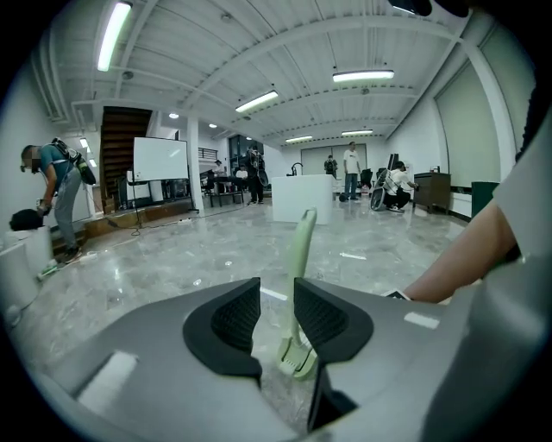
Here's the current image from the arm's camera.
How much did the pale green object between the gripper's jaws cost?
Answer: Can't tell from the photo
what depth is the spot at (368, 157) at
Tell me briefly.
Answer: Maybe 5.10 m.
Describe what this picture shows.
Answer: A wide-angle view from a gripper holding a pale green utensil-like object in a large white room with a shiny floor, where several people are standing, sitting or bending over.
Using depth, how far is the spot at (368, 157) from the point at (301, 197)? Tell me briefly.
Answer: Roughly 6.03 m.
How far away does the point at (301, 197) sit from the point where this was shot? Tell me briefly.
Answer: About 1.45 m from the camera.
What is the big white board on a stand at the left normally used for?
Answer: Writing or drawing on
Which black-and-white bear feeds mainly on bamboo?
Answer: The giant panda
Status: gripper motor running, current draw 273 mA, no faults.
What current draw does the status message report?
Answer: The reported current draw is 273 mA.
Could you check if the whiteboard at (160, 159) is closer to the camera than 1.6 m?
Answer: no
